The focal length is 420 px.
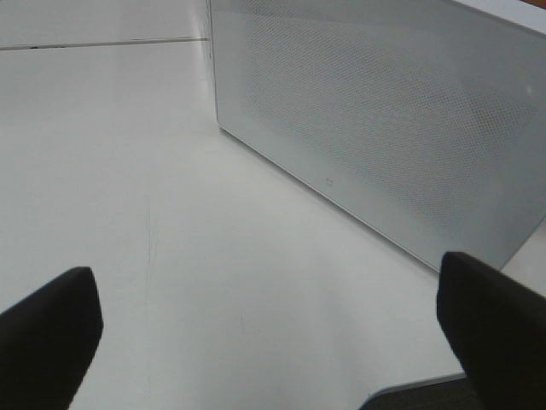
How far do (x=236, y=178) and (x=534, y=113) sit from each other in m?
0.301

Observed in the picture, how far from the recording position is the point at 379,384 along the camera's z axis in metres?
0.339

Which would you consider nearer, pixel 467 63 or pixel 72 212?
pixel 467 63

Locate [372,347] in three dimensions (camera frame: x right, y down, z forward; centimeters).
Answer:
(8.5, 13.6, 35.9)

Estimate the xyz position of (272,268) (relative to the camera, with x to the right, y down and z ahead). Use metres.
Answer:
(0.001, 0.079, 0.405)

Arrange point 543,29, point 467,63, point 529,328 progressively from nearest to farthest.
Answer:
point 529,328 < point 543,29 < point 467,63

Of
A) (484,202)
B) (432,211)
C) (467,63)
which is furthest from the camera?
(432,211)

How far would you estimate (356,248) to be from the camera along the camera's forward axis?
0.423 meters

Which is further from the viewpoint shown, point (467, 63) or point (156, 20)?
point (156, 20)

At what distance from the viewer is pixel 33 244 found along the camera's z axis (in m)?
0.415

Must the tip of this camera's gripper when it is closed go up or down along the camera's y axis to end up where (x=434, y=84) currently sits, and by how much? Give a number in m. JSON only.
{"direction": "up", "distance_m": 0.103}

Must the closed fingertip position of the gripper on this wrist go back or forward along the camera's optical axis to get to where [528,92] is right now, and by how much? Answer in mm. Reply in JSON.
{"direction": "forward", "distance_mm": 134}

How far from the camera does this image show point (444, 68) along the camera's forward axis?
0.931ft

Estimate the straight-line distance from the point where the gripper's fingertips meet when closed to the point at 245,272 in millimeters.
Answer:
286

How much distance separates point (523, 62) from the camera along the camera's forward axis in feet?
0.811

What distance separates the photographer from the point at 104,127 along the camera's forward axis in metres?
0.531

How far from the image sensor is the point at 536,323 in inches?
3.24

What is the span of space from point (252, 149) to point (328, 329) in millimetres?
234

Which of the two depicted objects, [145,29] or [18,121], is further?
[145,29]

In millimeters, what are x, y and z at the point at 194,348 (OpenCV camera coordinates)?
(-64, 135, 353)

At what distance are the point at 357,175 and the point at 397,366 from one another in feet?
0.553

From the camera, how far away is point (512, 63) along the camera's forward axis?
0.252 meters

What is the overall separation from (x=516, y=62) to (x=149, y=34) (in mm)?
574

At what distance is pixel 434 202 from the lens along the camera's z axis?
0.354m

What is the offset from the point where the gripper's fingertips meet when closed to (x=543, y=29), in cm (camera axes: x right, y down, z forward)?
(14.8, -11.7, 11.1)

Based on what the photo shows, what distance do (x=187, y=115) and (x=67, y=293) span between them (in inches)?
18.39

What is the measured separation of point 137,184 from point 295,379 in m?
0.265
